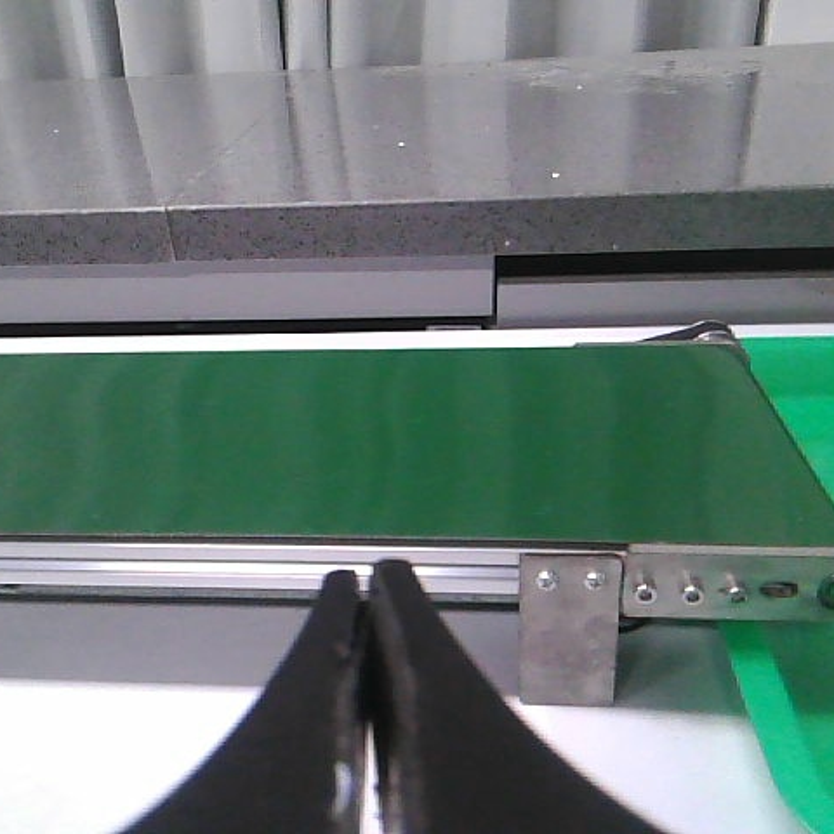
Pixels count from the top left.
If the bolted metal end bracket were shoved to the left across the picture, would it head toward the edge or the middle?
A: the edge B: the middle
B
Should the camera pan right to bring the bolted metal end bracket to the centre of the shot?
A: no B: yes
B
